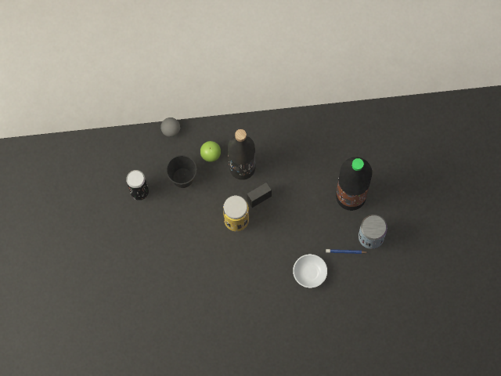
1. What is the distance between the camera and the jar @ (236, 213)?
Maybe 12.8 feet.
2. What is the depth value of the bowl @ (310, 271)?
About 13.1 feet.
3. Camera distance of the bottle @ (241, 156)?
I'd say 12.7 feet.
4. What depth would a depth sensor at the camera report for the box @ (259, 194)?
That's 13.1 feet.
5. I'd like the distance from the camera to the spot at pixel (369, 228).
About 12.8 feet from the camera.
